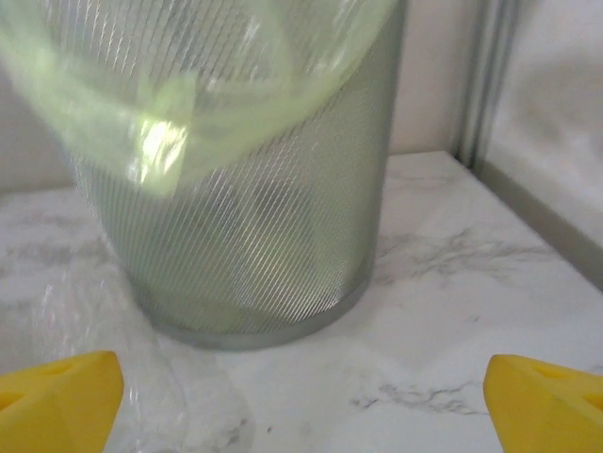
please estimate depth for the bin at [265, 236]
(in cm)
19.0
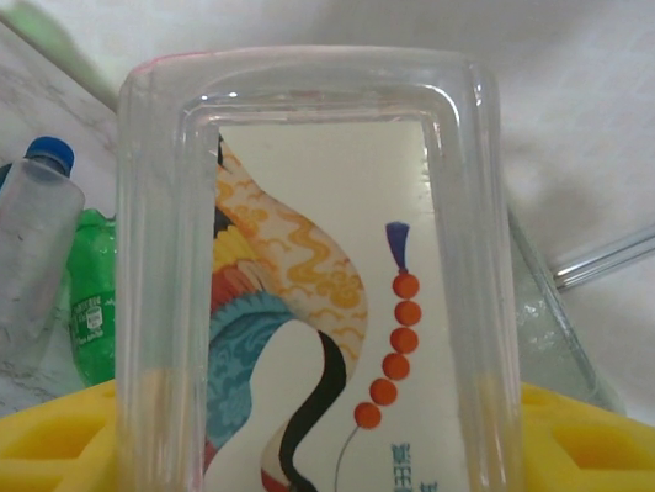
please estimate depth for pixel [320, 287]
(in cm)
6.9
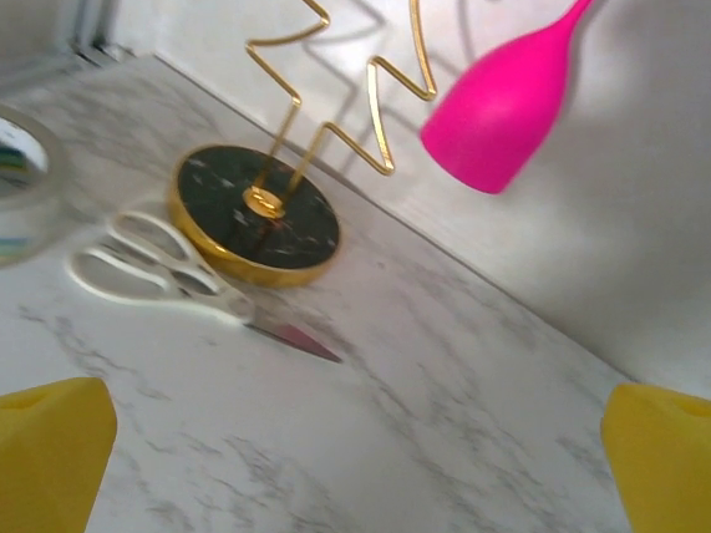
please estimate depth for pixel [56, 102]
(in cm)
39.8
